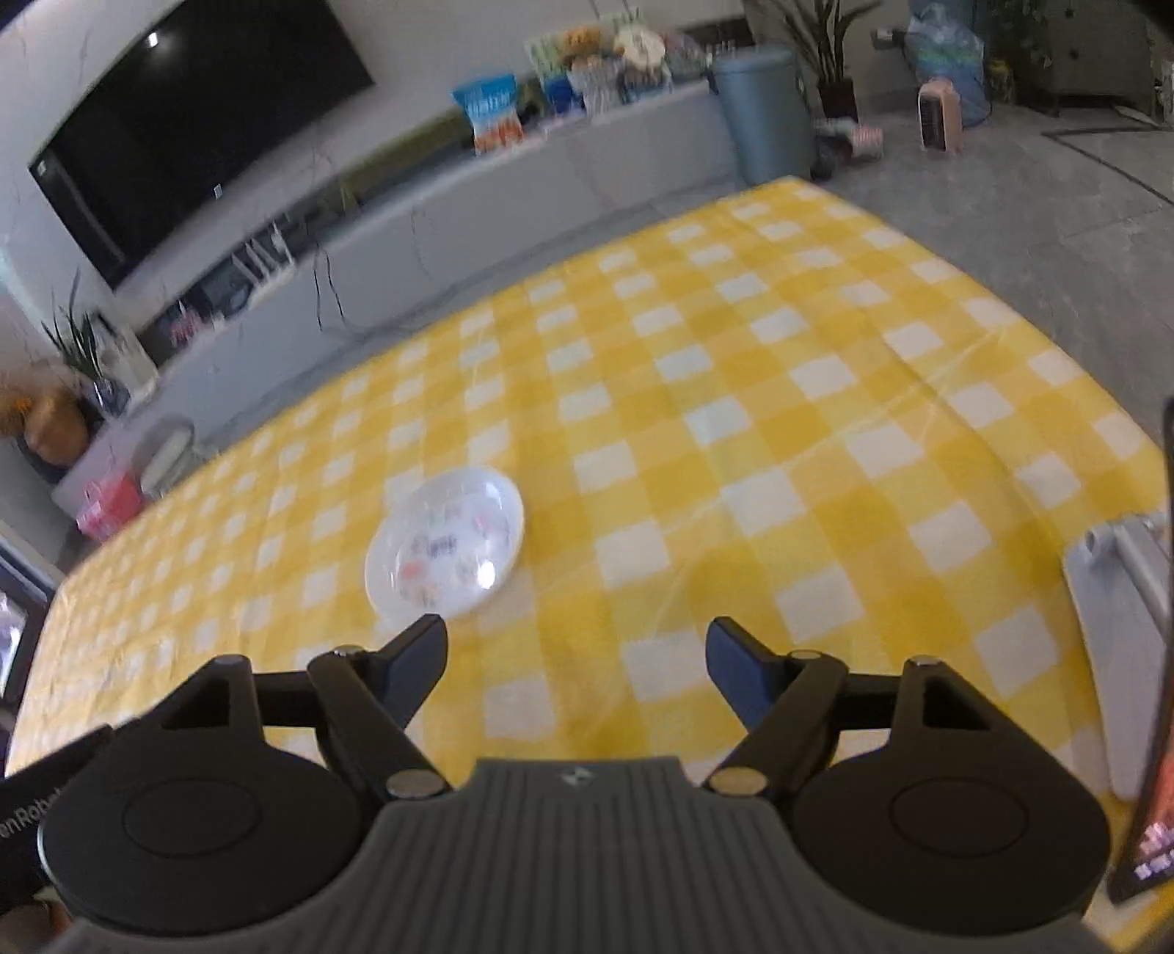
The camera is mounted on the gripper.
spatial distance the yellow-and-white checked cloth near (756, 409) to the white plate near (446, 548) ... 18.2 cm.
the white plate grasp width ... 9.9 cm.
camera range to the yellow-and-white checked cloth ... 27.7 cm.
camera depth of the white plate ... 29.3 cm.
